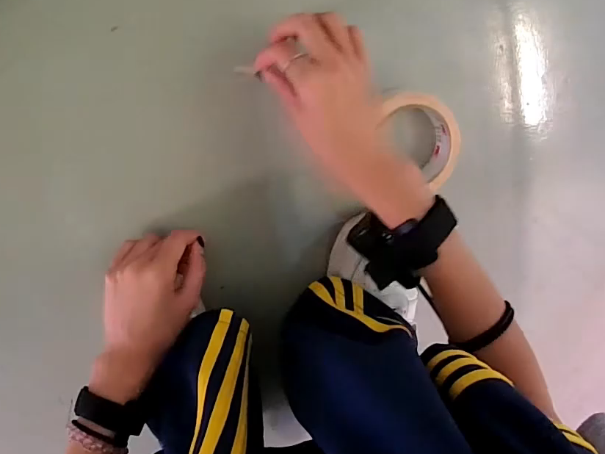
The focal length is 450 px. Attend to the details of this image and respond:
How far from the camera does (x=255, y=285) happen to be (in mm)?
437

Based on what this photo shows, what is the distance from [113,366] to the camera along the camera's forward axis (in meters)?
0.323

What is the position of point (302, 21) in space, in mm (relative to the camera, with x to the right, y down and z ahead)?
(4, -148, 303)

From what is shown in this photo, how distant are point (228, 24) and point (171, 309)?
236 millimetres

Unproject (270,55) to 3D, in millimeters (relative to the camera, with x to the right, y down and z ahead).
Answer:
(-22, -130, 325)

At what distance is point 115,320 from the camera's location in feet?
1.108

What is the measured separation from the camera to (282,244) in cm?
42.6

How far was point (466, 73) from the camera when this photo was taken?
16.56 inches

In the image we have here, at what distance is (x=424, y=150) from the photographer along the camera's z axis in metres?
0.430

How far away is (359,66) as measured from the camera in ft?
1.026

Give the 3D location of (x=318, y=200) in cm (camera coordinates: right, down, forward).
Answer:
(1.5, -2.5, 41.9)

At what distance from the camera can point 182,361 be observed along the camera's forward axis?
325 millimetres

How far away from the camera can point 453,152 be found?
413 millimetres
